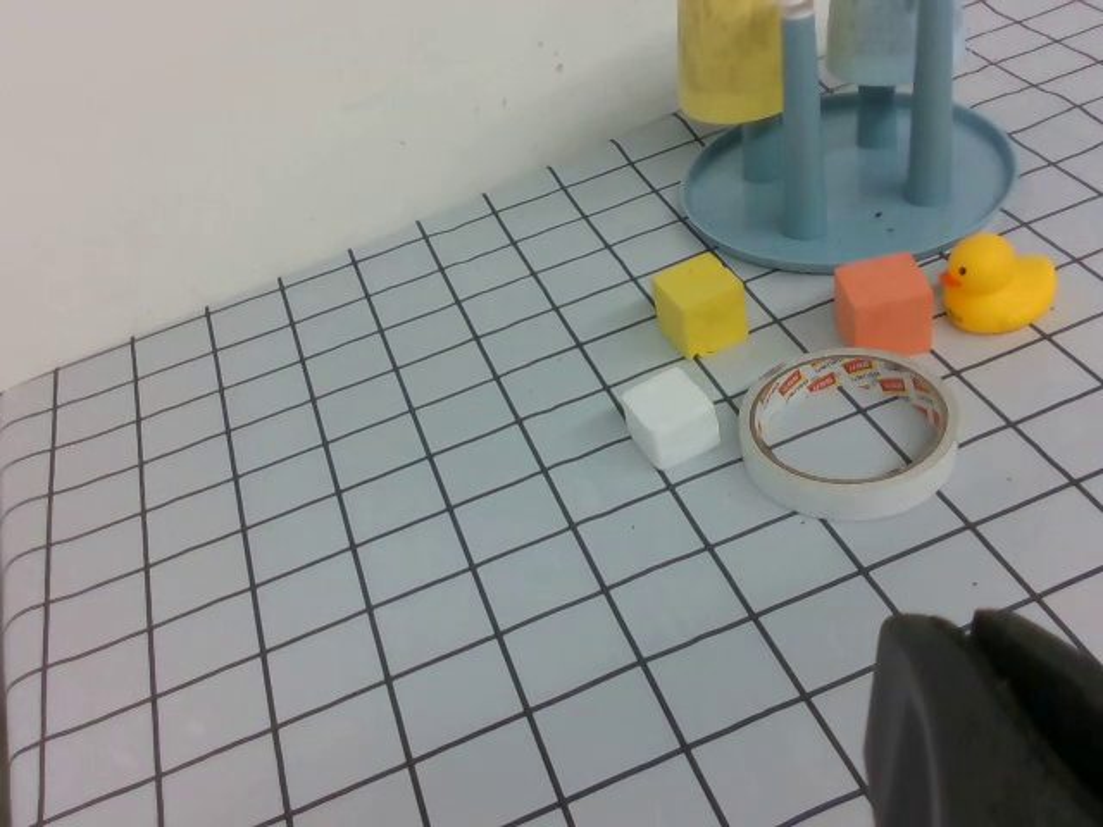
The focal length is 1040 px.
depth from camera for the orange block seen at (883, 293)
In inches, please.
Somewhere near 19.4 in.
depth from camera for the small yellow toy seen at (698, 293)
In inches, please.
Somewhere near 20.6 in.
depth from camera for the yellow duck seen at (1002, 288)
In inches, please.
Somewhere near 19.6 in.
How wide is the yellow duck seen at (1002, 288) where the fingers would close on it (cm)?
That'd be about 4.9 cm.
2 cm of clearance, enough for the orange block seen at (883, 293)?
No
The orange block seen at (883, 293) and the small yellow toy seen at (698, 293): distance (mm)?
~88 mm
